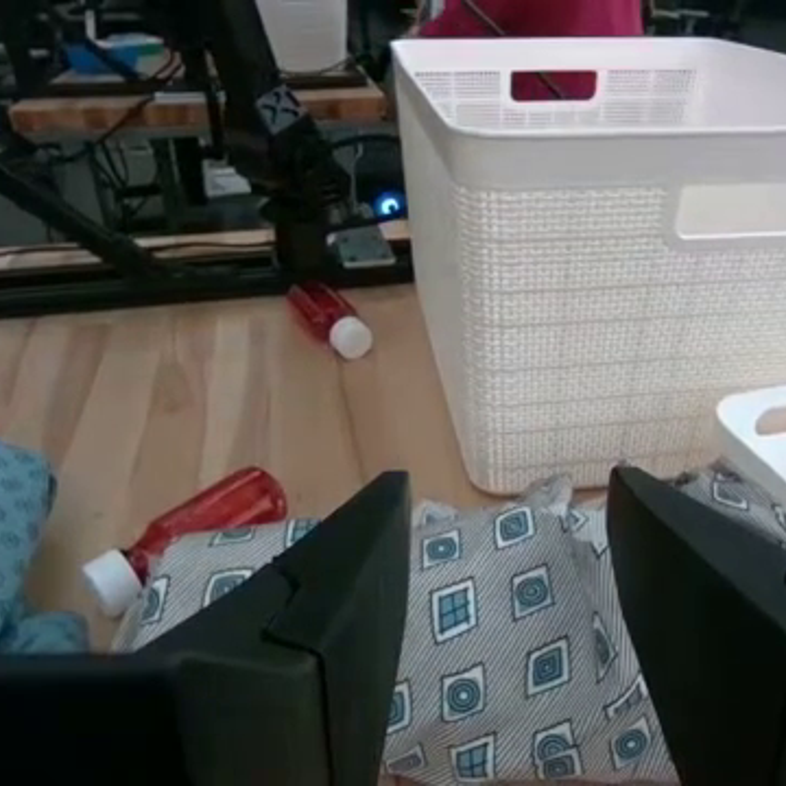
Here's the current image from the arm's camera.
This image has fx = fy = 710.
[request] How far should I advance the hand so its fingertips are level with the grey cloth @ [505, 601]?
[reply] 12.7 centimetres
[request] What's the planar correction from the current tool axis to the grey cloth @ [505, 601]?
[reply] 0.7 centimetres right and 11.3 centimetres down
